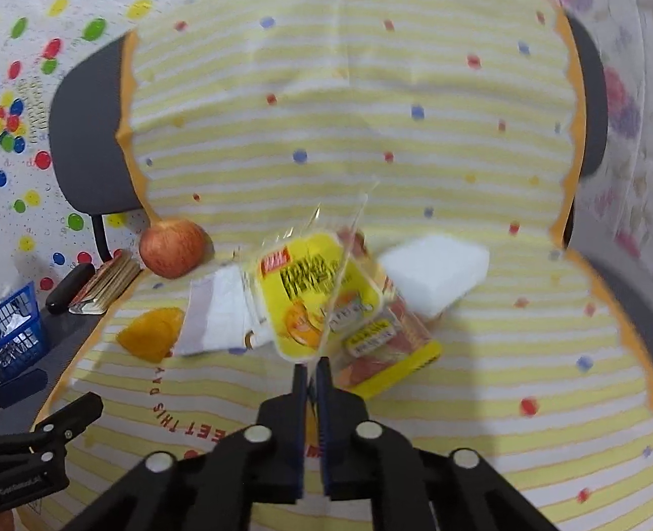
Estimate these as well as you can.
**Question:** Quick one: depth of the spot at <381, 40> (metres)?
**Answer:** 0.265

**Question:** From the camera's point of view, is the spot at <254, 197> more than 0.5 metres away?
**Answer:** No.

**Question:** Distance between the spot at <180, 209> and the spot at <254, 197> please
[metres]
**Answer:** 0.107

**Question:** How far away does the spot at <380, 461> sit from the point where this was shot (metres)?
**Answer:** 0.063

**Question:** The spot at <515, 84> or the spot at <180, 209>, farther from camera?
**Answer:** spot at <180, 209>

**Question:** How far is the spot at <233, 168> from where the picture was taken (metres)?
**Answer:** 0.333

